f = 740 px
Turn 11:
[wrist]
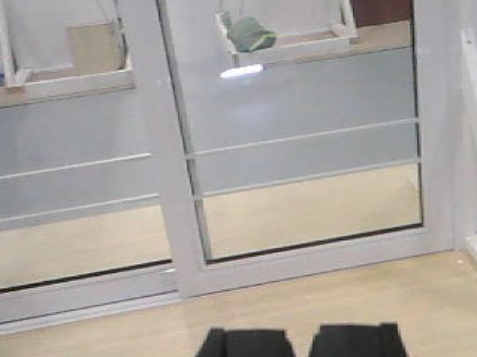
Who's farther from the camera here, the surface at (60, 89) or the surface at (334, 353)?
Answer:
Looks like the surface at (60, 89).
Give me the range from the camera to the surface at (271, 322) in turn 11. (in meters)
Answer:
Approximately 1.71 m.
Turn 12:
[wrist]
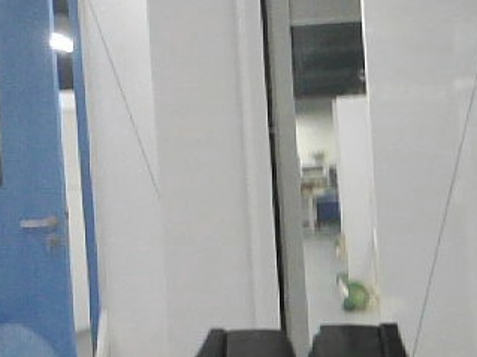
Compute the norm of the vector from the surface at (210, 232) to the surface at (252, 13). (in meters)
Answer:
I get 0.14 m.
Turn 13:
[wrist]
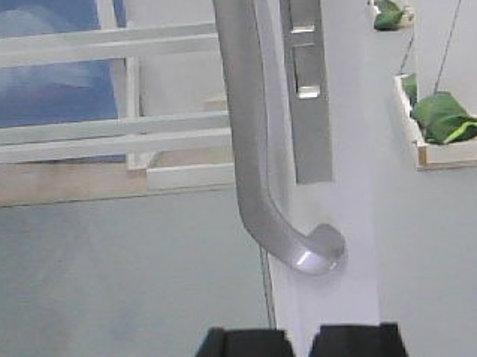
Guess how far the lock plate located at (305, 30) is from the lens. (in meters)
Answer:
The depth is 0.46 m.
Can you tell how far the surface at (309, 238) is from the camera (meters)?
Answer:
Roughly 0.50 m from the viewpoint.
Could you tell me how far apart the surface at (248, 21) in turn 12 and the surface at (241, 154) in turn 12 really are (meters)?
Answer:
The distance is about 0.08 m.
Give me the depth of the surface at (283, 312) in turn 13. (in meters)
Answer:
Roughly 0.54 m.
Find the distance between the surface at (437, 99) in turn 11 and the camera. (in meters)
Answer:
It's about 1.77 m away.
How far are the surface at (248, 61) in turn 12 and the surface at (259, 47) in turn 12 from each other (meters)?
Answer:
Around 0.01 m.
